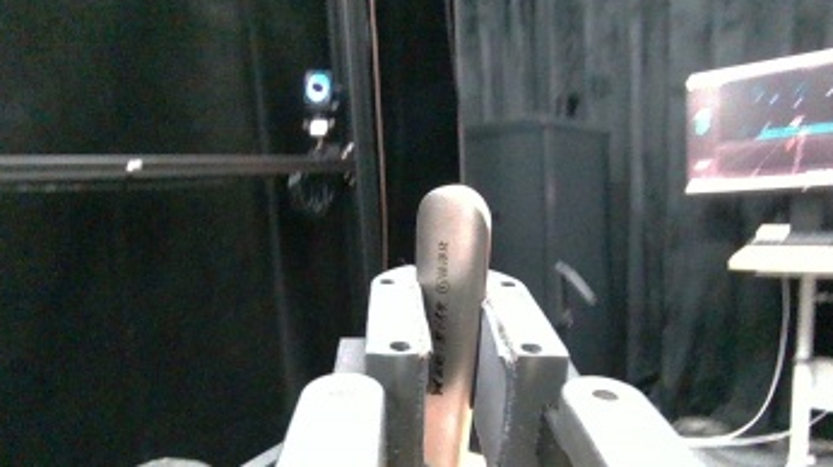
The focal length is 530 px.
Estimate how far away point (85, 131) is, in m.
1.12
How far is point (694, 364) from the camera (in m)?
1.88
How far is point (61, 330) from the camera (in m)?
1.09
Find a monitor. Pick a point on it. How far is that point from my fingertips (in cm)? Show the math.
Where the fingertips would meet: pixel (440, 307), depth ≈ 11.2 cm
Monitor: pixel (798, 119), depth ≈ 142.9 cm
Forward = object depth - fingertip depth = 142.9 - 11.2 = 131.7 cm
Right of the fingertips ≈ 109.1 cm
Down from the fingertips ≈ -44.0 cm
Straight-line distance = √(forward² + right² + down²) = √(131.7² + 109.1² + (-44.0)²) = 176.6 cm
